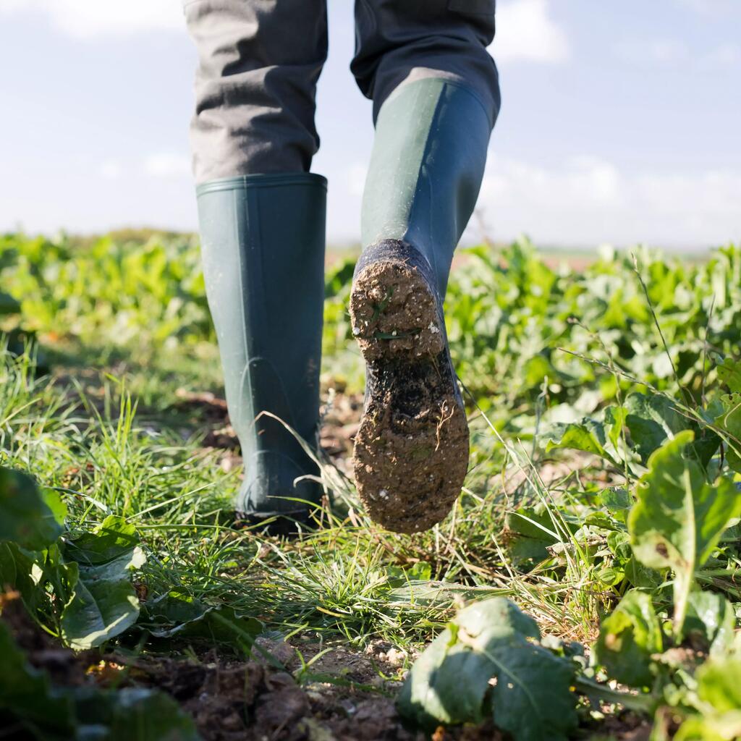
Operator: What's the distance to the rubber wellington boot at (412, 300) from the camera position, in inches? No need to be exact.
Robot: 46in
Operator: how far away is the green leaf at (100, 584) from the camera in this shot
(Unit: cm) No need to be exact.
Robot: 112cm
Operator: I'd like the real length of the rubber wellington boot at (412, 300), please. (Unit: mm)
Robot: 437mm
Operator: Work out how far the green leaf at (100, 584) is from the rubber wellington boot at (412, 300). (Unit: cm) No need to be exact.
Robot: 38cm
